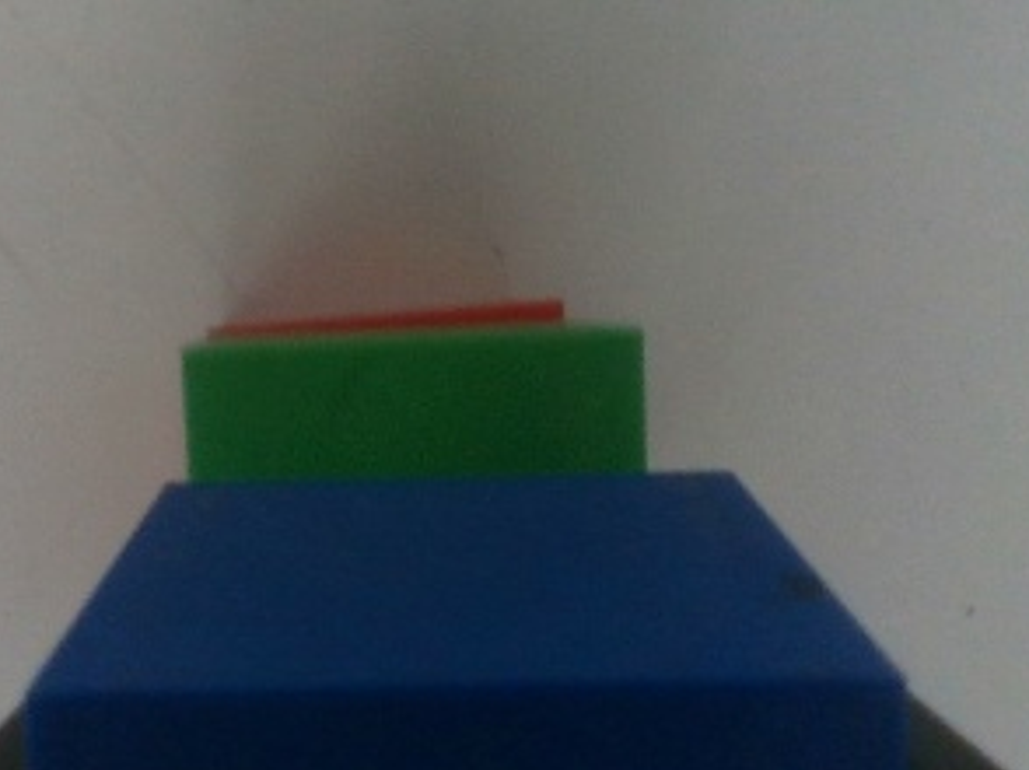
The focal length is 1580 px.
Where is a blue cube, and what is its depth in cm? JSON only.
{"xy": [463, 729], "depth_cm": 10.3}
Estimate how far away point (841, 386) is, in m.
0.28
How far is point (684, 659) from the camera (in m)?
0.11
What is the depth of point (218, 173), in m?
0.27
